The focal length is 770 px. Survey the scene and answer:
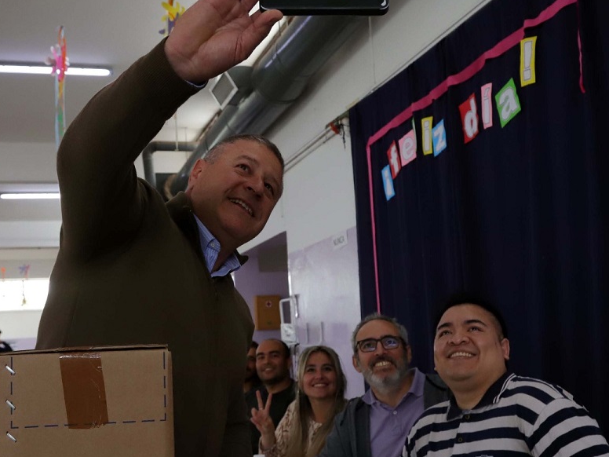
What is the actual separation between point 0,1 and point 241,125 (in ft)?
6.45

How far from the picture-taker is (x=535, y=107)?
2930 millimetres

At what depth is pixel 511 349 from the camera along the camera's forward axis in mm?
3099

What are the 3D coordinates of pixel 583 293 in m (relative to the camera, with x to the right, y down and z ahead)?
(0.99, 0.23, 2.66)

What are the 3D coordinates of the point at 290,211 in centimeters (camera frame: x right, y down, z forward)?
(-12, -15, 674)

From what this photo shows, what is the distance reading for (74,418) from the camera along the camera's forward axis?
88 cm

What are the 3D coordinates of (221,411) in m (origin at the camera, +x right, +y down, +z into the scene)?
(-0.14, 0.31, 1.34)

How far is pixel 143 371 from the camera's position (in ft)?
2.92

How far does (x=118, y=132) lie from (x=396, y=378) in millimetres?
2343

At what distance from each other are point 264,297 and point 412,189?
5373 mm

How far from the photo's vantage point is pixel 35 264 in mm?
18313

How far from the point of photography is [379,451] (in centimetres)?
310

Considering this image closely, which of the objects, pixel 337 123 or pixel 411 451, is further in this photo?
pixel 337 123

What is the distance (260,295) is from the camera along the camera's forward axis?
9.30 meters

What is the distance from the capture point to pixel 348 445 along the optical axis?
3.13 meters

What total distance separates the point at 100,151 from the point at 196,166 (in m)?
0.51

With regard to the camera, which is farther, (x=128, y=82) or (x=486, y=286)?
(x=486, y=286)

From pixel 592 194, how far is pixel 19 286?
17.9 m

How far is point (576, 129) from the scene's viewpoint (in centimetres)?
270

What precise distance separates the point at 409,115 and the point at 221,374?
2.90 meters

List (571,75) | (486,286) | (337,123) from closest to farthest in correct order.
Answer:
1. (571,75)
2. (486,286)
3. (337,123)

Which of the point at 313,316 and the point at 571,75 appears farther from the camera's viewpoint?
the point at 313,316

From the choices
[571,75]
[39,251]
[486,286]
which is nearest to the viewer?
[571,75]
